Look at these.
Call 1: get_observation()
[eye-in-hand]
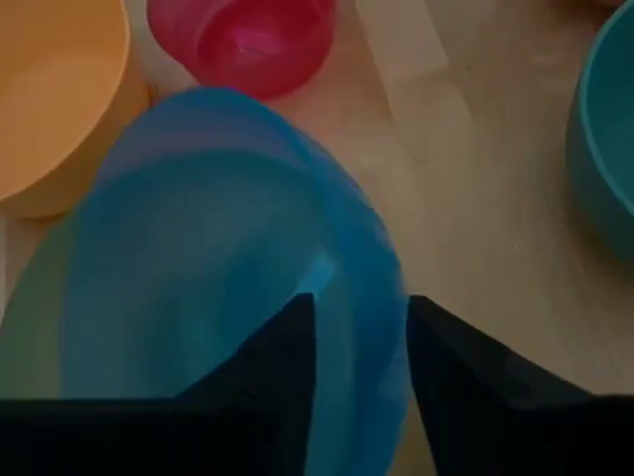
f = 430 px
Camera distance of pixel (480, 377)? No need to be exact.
Approx. 0.06 metres.

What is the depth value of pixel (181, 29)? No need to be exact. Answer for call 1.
Approx. 0.29 metres.

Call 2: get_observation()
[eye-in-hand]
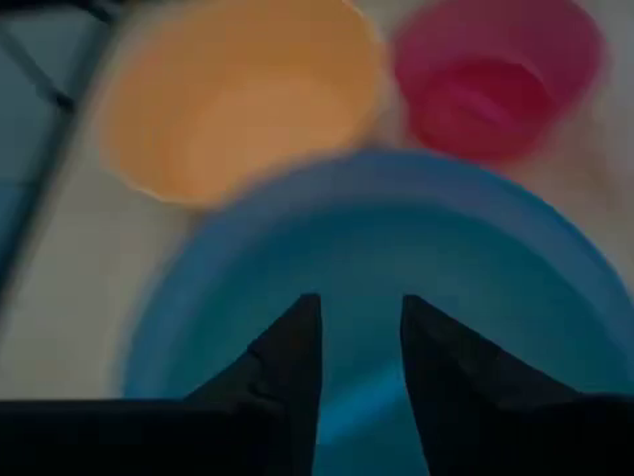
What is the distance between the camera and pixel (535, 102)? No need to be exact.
Approx. 0.28 metres.

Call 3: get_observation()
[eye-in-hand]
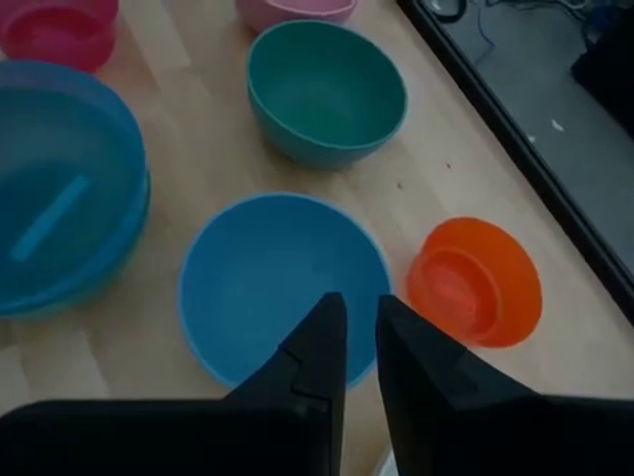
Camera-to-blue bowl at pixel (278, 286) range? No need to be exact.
Approx. 0.35 metres.

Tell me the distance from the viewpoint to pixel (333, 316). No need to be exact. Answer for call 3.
Approx. 0.09 metres.

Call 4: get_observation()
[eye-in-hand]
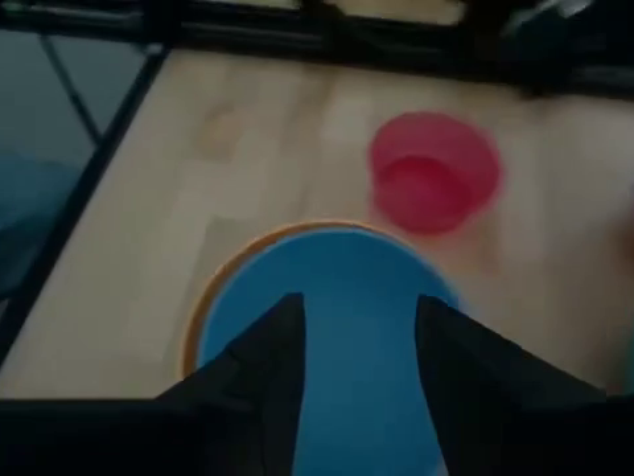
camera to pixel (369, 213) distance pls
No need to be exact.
Approx. 0.40 metres.

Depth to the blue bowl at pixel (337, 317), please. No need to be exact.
Approx. 0.29 metres.

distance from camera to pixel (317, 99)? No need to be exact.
Approx. 0.48 metres.

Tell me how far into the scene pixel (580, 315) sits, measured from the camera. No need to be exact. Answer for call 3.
Approx. 0.44 metres.

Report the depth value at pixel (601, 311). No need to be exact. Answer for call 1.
Approx. 0.21 metres.

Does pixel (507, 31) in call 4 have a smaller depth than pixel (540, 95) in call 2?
Nope.

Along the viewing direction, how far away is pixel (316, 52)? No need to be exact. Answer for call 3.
Approx. 0.43 metres.

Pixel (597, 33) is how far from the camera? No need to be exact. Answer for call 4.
Approx. 0.27 metres.

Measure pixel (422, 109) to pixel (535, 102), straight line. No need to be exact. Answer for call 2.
Approx. 0.07 metres.

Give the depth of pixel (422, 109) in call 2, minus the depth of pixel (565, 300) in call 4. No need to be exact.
-0.07 metres.

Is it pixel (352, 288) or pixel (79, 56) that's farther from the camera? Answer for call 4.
Pixel (79, 56).

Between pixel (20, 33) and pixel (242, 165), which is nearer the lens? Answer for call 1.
Pixel (242, 165).

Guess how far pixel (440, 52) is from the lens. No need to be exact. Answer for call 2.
Approx. 0.30 metres.

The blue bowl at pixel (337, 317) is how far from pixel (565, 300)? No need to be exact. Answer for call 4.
Approx. 0.21 metres.

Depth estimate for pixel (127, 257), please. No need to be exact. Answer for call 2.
Approx. 0.28 metres.

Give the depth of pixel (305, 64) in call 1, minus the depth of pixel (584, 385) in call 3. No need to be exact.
-0.14 metres.

